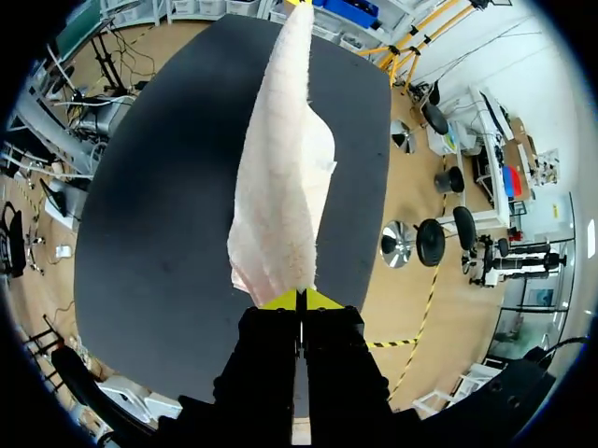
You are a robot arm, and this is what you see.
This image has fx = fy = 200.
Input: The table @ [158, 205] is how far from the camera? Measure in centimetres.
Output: 30.2 centimetres
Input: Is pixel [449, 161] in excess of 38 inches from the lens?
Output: Yes
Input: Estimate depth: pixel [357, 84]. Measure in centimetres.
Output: 48.3 centimetres
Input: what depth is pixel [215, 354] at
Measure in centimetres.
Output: 30.1 centimetres
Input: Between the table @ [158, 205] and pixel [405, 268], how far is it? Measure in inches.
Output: 61.6 inches
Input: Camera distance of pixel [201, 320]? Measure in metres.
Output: 0.304 metres
